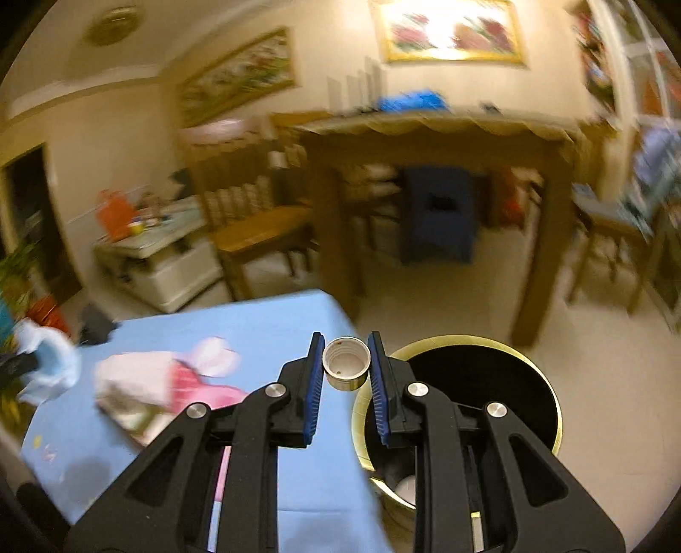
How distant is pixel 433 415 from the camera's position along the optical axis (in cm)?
6.6

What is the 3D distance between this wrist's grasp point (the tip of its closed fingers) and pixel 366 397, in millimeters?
161

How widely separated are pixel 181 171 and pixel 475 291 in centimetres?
350.0

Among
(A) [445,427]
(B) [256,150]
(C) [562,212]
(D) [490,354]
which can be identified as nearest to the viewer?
(A) [445,427]

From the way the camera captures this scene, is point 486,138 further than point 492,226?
No

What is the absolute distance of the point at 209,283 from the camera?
4.817 ft

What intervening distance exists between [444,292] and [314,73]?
213.0 cm

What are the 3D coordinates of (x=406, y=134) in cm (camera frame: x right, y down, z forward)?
(16.0, -36.2, 60.7)

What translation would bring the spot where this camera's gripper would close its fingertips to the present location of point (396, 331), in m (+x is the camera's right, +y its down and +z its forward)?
(0.203, 0.197, 0.893)

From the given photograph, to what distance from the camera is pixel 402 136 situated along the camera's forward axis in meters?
0.62

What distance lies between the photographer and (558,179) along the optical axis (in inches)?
19.12

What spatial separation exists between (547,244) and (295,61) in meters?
2.47

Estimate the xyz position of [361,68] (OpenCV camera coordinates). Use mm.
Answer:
(135, -1709, 1704)

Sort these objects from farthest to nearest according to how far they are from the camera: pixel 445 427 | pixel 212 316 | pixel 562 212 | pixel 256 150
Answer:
pixel 256 150, pixel 562 212, pixel 212 316, pixel 445 427

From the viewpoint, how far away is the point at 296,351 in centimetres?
31.9

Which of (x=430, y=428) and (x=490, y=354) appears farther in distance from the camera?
(x=490, y=354)

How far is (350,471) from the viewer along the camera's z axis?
177mm

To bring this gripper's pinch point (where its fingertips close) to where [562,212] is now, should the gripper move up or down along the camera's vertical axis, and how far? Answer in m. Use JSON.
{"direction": "up", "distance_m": 0.202}

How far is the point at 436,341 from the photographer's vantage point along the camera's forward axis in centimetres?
33.8

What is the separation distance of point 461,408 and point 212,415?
0.08 m

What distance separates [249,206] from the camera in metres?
1.15

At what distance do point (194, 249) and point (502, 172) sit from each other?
6.902 ft

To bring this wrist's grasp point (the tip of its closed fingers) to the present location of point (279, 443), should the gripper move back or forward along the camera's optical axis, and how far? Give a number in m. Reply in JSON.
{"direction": "back", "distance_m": 0.062}

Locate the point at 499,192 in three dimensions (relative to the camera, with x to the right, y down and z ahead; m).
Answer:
(1.119, -0.578, 1.597)

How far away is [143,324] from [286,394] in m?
0.51

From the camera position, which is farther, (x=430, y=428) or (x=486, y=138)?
(x=486, y=138)

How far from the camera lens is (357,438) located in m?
0.21
